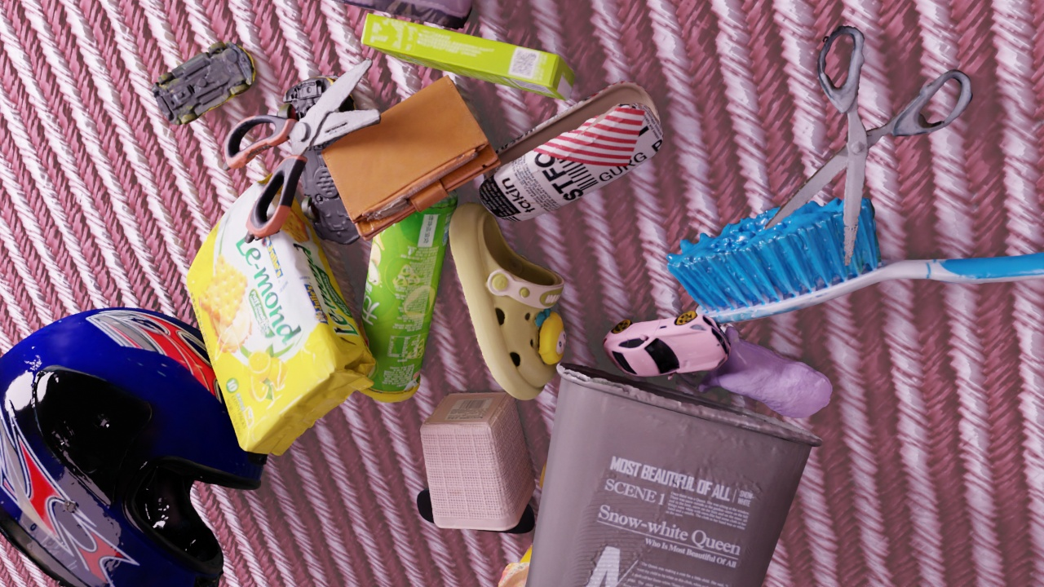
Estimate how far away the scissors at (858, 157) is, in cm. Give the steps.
Edges: (850, 25), (768, 227)
Real size parallel to the image plane ≈ 16.1 cm
Apparent size = √((850 - 768)² + (227 - 25)²) = 218 px
Focal length ≈ 750 px
Distance = focal length · real size / apparent size = 750 · 16.1 / 218 = 55.4 cm
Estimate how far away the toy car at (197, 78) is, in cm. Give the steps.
Edges: (158, 108), (250, 56)
Real size parallel to the image plane ≈ 10.0 cm
Apparent size = √((250 - 158)² + (108 - 56)²) = 106 px
Distance = focal length · real size / apparent size = 750 · 10.0 / 106 = 70.8 cm
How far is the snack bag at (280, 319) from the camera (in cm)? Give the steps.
Edges: (226, 210), (323, 417)
Real size parallel to the image plane ≈ 22.1 cm
Apparent size = √((323 - 226)² + (417 - 210)²) = 229 px
Distance = focal length · real size / apparent size = 750 · 22.1 / 229 = 72.4 cm
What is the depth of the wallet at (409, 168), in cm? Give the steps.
Edges: (340, 198), (475, 118)
Real size parallel to the image plane ≈ 13.2 cm
Apparent size = √((475 - 340)² + (198 - 118)²) = 157 px
Distance = focal length · real size / apparent size = 750 · 13.2 / 157 = 63.1 cm
